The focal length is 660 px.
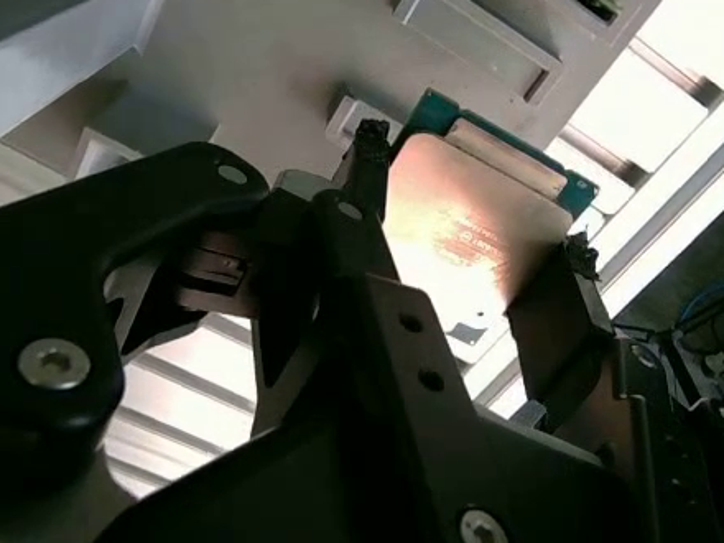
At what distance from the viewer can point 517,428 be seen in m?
0.09

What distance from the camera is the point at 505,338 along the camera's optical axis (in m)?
0.30

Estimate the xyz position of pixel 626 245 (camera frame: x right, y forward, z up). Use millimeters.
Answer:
(112, 269, 11)

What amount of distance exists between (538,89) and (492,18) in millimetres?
29

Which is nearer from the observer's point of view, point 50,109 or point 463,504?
point 463,504

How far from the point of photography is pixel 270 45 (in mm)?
227

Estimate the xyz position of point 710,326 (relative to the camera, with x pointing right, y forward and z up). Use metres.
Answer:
(0.708, 1.273, -0.112)

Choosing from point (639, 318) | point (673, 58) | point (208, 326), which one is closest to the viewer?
point (673, 58)

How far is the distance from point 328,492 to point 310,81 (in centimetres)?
18.7

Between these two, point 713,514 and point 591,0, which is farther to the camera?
point 591,0

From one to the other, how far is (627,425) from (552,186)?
6.0 centimetres

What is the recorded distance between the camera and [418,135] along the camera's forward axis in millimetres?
133

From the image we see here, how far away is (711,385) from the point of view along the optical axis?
4.301 ft

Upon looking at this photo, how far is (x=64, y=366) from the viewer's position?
0.07 meters

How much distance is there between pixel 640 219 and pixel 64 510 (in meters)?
0.25

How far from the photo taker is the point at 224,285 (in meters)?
0.11

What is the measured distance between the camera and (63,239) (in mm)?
81

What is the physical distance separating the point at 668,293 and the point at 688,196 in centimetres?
116.2

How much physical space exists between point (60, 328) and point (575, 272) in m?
0.10

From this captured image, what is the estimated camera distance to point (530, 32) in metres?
0.21

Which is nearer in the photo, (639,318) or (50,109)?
(50,109)

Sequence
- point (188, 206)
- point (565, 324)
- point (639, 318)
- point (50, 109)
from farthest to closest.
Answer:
point (639, 318) → point (50, 109) → point (565, 324) → point (188, 206)

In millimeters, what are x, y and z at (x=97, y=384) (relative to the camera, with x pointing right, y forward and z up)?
(-26, 67, -11)
